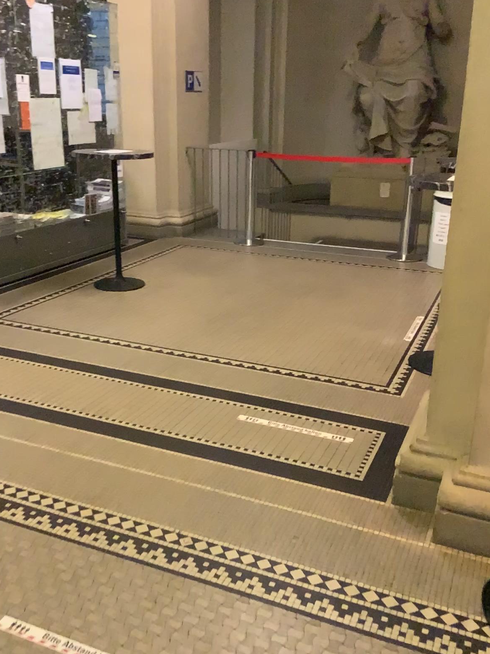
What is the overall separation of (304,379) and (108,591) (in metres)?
1.92

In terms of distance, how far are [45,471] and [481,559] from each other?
175 centimetres

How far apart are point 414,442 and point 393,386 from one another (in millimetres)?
1042

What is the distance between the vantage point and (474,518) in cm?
238

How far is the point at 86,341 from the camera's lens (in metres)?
4.35

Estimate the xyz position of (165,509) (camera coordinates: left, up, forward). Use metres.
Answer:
(0.31, -0.71, 2.63)

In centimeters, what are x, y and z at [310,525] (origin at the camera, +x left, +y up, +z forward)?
(-25, -74, 254)

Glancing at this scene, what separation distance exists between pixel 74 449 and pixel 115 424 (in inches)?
11.3

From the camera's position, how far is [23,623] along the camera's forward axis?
6.71 ft

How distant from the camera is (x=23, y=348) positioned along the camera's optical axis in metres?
4.23

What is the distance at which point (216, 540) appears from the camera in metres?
2.44

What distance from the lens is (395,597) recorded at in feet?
7.13

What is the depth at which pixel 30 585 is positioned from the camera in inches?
86.7

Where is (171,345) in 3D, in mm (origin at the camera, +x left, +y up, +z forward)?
(470, -116, 4323)

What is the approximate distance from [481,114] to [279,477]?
1.61m

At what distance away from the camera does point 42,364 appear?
4.00 meters

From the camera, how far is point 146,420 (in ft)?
10.9
